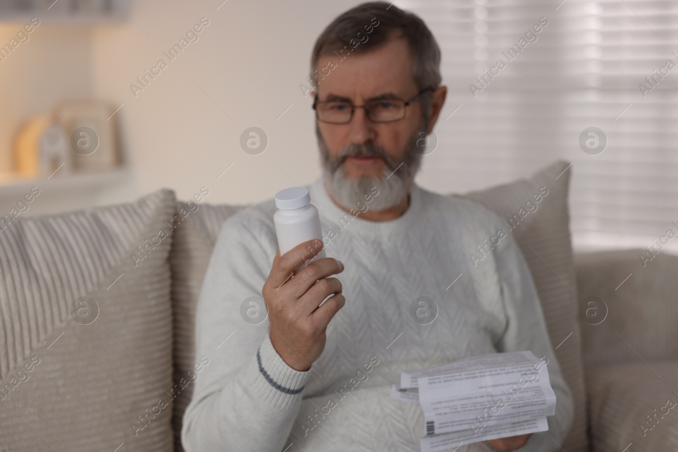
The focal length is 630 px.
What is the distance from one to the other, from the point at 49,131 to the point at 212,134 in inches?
24.5

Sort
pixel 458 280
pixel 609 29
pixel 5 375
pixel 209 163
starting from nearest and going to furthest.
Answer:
1. pixel 5 375
2. pixel 458 280
3. pixel 609 29
4. pixel 209 163

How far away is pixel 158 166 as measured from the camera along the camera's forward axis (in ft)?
8.97

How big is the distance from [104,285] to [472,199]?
0.86 metres

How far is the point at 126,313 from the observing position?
3.70 feet

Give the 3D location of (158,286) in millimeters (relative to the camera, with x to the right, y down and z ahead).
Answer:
(-339, 113, 1179)

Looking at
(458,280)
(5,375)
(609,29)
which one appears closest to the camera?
(5,375)

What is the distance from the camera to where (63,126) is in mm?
2555

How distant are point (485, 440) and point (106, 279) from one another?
2.34 ft

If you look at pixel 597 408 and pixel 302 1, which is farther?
pixel 302 1

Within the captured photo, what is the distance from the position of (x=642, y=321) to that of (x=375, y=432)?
2.95 feet

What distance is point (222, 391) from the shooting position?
0.98 m

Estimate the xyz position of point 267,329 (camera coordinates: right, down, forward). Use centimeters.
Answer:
(-12, 17, 105)

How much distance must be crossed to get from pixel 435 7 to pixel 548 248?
4.43 ft

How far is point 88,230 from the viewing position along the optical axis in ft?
3.87

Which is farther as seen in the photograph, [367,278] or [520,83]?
[520,83]

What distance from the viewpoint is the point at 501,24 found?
237 cm

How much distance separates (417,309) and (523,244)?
43cm

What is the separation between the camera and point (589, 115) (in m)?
2.27

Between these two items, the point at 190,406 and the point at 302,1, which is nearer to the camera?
the point at 190,406

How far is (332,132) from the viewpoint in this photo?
48.7 inches

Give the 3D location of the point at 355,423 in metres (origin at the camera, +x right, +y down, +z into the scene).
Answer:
(0.03, 0.34, 1.06)

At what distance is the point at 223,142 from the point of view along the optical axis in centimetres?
259
